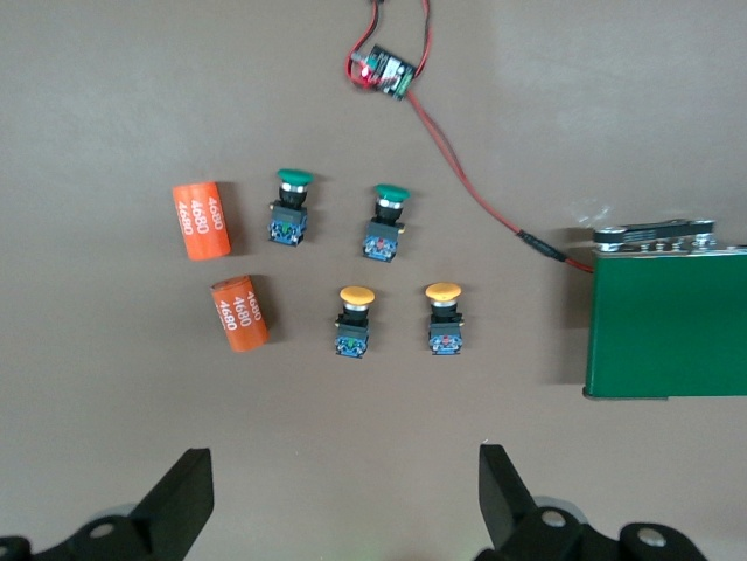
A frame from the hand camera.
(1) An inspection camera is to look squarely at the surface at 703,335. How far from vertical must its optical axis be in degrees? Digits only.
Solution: 2
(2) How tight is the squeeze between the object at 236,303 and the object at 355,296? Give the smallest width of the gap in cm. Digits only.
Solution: 9.6
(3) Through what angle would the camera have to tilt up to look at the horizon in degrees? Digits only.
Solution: 73
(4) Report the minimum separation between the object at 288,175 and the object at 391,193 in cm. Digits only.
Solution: 6.7
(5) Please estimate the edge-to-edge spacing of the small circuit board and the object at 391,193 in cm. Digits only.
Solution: 8.5
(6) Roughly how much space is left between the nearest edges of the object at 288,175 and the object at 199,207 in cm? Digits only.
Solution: 7.3
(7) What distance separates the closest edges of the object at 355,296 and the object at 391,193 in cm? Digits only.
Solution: 10.5
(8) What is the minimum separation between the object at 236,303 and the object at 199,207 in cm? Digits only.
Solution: 2.8
